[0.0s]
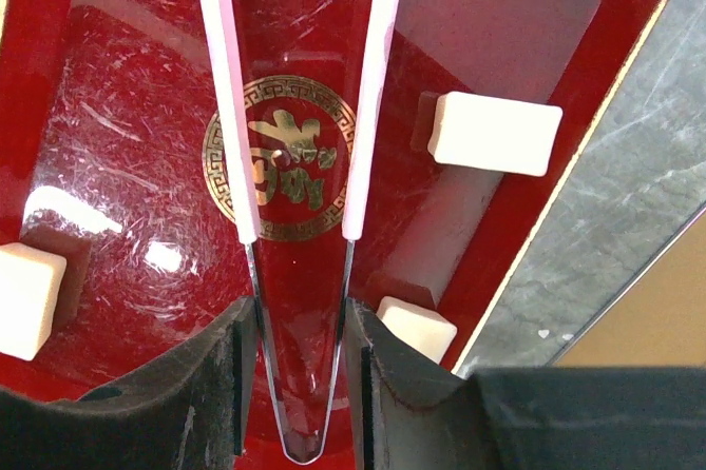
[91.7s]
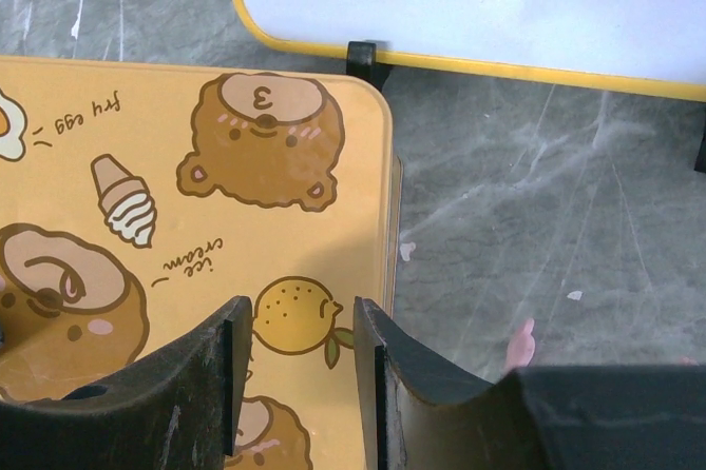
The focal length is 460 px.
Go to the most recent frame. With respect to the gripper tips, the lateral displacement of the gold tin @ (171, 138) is five centimetres left.
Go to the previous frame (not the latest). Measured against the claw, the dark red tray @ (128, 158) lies left.
